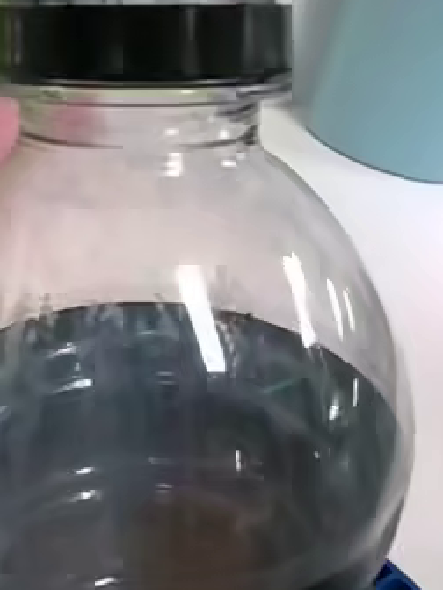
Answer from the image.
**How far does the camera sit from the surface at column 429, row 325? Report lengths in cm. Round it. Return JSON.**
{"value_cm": 39}

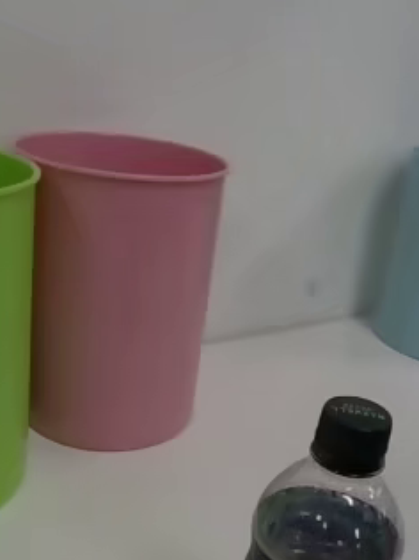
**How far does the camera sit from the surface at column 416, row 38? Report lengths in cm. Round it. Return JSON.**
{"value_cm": 77}

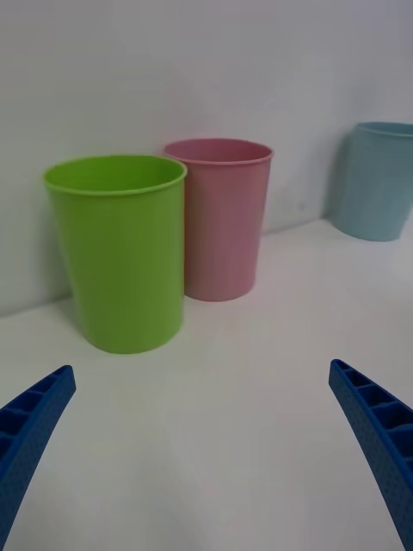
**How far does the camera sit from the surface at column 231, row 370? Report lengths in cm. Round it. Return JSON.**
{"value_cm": 43}

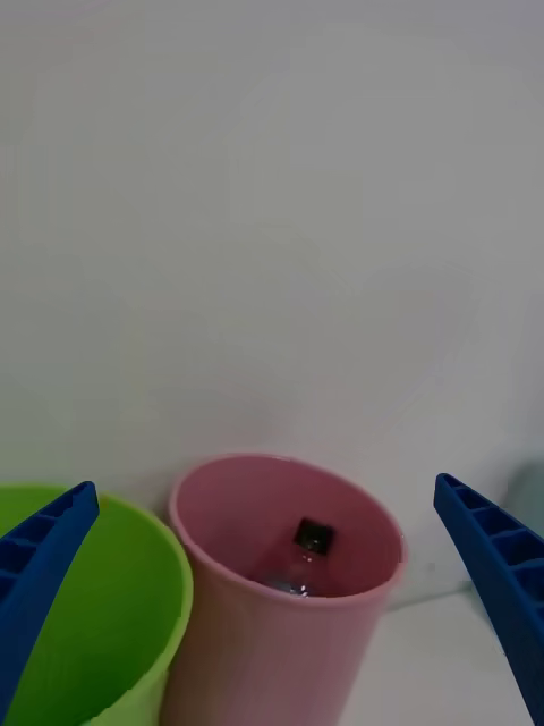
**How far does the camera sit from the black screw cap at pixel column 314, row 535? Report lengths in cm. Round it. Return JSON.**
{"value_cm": 38}

